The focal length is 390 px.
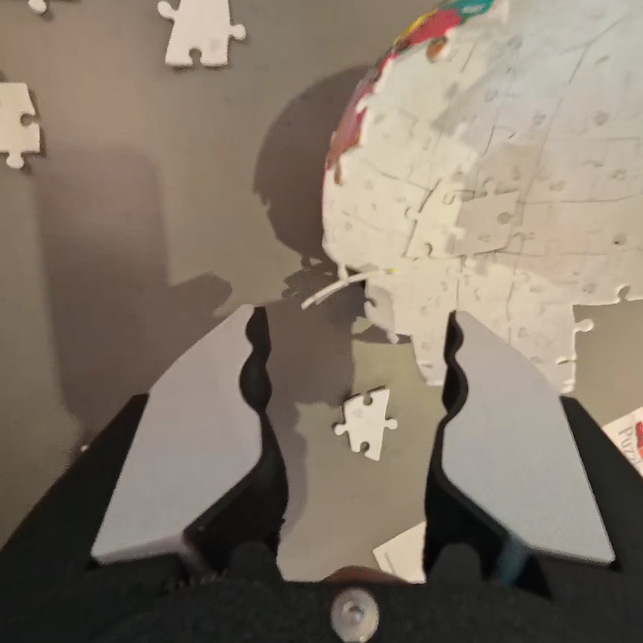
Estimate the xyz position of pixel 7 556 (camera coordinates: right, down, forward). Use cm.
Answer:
(-4.6, 3.5, 6.1)

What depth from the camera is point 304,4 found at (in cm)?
18.8

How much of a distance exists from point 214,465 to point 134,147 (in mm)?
167

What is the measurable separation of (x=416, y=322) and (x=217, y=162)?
118mm

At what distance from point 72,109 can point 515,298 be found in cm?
21.3

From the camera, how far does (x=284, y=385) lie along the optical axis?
8.06 inches

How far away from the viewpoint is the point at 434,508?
7.1cm

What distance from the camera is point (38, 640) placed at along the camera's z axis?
0.168 ft

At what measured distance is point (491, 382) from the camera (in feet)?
0.29

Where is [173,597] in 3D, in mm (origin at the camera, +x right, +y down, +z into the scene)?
(-19, 36, 51)

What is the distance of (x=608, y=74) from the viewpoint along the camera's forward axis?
12.7 centimetres

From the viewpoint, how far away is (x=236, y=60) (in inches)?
7.42

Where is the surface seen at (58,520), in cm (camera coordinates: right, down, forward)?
(-4.2, 3.2, 6.6)

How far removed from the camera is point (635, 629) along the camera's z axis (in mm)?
45

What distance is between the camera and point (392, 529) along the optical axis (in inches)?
8.55
